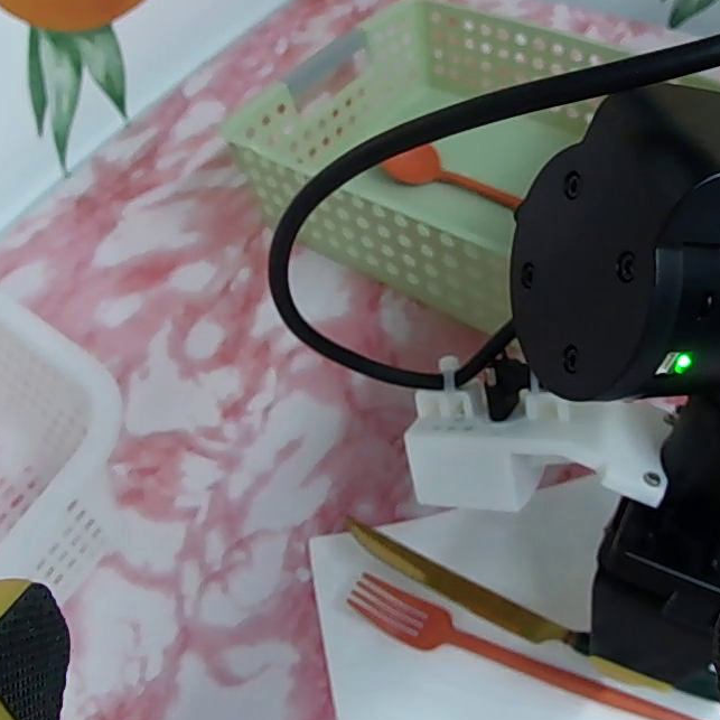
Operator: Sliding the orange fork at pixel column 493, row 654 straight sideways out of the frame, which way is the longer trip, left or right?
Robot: Left.
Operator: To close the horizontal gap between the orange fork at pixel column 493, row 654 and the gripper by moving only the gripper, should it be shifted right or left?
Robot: Right.
